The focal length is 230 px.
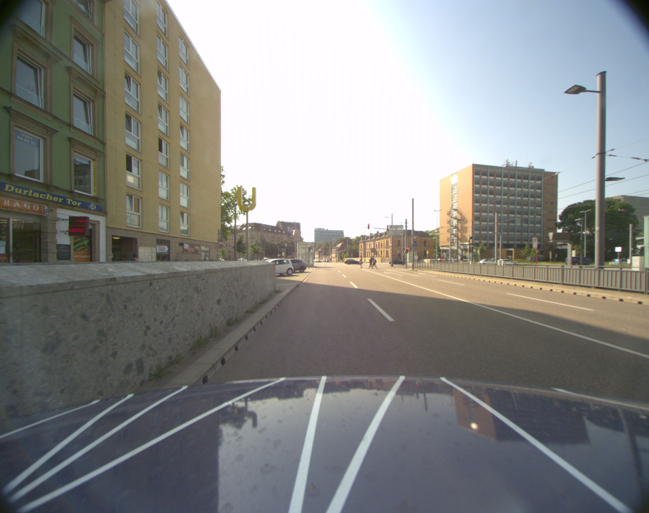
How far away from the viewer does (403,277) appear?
1789 cm

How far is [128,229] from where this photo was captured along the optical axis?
15497mm

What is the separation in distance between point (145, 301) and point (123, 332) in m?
0.40

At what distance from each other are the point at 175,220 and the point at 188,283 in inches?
807

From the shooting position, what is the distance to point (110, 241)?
46.7ft

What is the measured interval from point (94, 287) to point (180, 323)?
3.83 feet

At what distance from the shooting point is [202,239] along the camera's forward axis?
24894 mm

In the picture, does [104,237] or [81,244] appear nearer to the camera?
[81,244]

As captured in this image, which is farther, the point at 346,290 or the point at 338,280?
the point at 338,280

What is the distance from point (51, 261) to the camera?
11.2m

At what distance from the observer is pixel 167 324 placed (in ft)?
9.94

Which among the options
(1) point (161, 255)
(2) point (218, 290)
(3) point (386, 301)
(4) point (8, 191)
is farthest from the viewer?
(1) point (161, 255)

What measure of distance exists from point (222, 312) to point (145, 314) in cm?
200

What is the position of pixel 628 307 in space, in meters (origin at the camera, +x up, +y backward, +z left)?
(-1.72, -7.78, -10.29)

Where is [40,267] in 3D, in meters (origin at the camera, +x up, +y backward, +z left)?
(-0.53, -11.03, 13.54)

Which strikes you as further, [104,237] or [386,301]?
[104,237]

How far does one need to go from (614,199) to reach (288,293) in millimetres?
109329

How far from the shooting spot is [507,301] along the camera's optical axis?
27.8 ft

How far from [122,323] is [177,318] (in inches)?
36.1

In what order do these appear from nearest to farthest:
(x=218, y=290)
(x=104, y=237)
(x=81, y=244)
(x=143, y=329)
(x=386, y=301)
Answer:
(x=143, y=329)
(x=218, y=290)
(x=386, y=301)
(x=81, y=244)
(x=104, y=237)

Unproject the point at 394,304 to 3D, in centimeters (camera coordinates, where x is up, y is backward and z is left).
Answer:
(-165, -798, -242)

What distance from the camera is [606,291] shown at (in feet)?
31.2

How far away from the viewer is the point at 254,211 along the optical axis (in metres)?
9.90
